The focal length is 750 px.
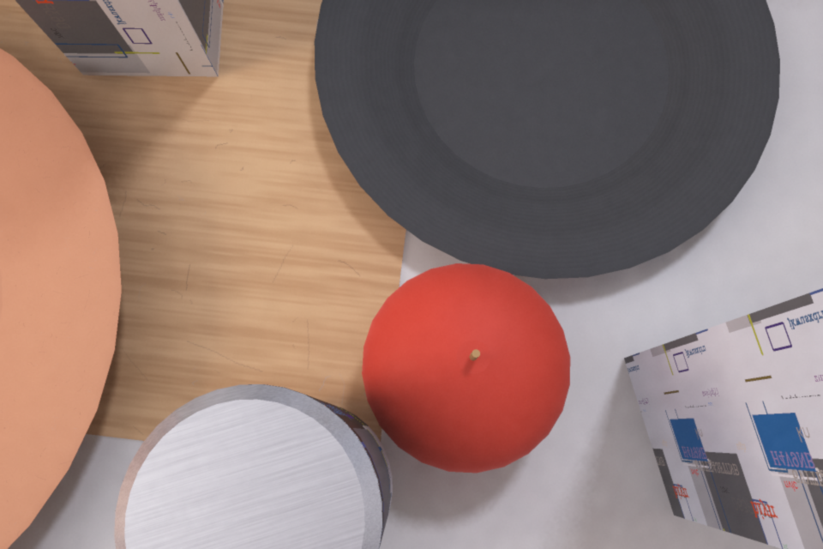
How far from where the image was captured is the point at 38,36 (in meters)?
0.34

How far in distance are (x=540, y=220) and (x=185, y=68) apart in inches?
6.63

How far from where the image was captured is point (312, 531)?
180mm

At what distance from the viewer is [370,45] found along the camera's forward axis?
0.33 metres

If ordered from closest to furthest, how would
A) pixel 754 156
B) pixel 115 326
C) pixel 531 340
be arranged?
pixel 531 340, pixel 115 326, pixel 754 156

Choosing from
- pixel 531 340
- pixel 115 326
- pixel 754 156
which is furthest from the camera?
pixel 754 156

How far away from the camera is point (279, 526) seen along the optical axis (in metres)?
0.18

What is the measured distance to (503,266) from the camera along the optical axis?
0.986 feet

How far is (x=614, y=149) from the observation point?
1.068ft

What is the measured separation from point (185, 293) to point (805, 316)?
23.6 cm

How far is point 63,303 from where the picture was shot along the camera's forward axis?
0.30 meters

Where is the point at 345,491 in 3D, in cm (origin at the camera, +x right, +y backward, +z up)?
(-1.6, -18.2, -5.3)

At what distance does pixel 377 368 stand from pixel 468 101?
13.7 centimetres

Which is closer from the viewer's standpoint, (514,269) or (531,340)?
(531,340)

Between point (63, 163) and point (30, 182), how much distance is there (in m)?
0.02

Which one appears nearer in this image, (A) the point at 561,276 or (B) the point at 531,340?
(B) the point at 531,340

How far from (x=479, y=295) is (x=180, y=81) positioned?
180 millimetres

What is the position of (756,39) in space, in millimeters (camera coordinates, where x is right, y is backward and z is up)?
(149, -323, 102)

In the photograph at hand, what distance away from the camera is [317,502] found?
0.18 meters

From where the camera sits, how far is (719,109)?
1.052 feet

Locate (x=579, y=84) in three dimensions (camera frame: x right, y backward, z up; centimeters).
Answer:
(7.5, -33.2, 8.4)

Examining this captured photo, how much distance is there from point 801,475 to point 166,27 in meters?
0.27

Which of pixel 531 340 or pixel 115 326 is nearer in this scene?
pixel 531 340
